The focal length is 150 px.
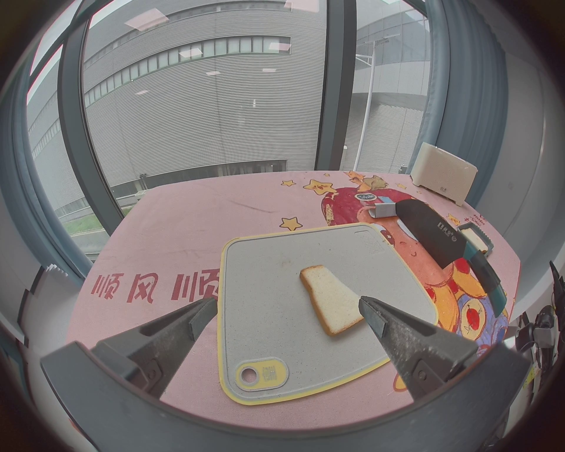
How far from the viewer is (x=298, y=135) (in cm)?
70.6

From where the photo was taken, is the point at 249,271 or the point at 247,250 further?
the point at 247,250

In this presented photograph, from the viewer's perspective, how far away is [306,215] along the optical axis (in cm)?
28.4

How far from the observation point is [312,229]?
24.9 centimetres

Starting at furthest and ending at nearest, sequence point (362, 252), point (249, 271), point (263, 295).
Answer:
point (362, 252)
point (249, 271)
point (263, 295)

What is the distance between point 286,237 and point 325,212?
0.108 metres

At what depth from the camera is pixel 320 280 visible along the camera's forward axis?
0.542 feet

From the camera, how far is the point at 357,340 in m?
0.120

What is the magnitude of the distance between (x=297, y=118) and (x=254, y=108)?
0.206 meters

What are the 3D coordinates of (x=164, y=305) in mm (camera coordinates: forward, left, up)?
(140, 138, -93)

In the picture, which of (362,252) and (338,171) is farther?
(338,171)

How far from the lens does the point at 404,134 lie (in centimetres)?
75.5

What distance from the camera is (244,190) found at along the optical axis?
1.177 ft

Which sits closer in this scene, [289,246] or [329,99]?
[289,246]

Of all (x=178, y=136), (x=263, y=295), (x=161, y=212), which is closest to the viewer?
(x=263, y=295)

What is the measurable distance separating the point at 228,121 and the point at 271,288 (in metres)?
0.745

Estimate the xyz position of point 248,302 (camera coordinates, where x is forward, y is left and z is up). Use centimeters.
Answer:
(15.3, 3.7, -8.2)

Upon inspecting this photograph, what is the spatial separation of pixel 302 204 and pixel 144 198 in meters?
0.432

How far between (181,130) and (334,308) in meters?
0.876

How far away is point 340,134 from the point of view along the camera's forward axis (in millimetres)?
663

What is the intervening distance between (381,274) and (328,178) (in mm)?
336

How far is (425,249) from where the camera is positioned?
217 mm

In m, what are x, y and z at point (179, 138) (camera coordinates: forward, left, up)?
(0.601, 0.504, 0.422)
